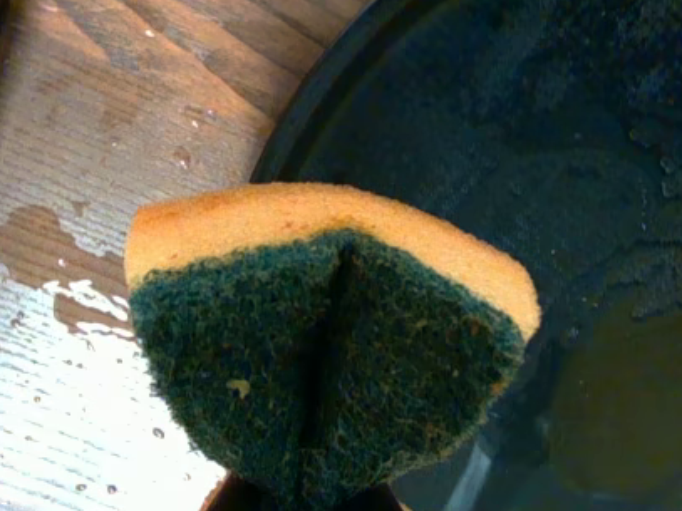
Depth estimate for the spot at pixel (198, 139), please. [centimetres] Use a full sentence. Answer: The image puts the spot at pixel (198, 139) at a depth of 20.2 cm.
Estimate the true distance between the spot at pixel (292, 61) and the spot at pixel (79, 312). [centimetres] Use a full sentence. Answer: As the crow flies, the spot at pixel (292, 61) to the spot at pixel (79, 312) is 12.5 cm.
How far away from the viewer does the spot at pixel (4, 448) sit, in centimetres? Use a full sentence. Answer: Along the camera's viewing axis, the spot at pixel (4, 448) is 20.4 cm out.
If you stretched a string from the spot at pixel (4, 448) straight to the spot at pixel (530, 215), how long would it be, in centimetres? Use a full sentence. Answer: Taking depth into account, the spot at pixel (4, 448) and the spot at pixel (530, 215) are 23.3 cm apart.
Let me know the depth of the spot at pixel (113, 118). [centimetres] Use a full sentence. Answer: Relative to the camera, the spot at pixel (113, 118) sits at a depth of 19.4 cm.
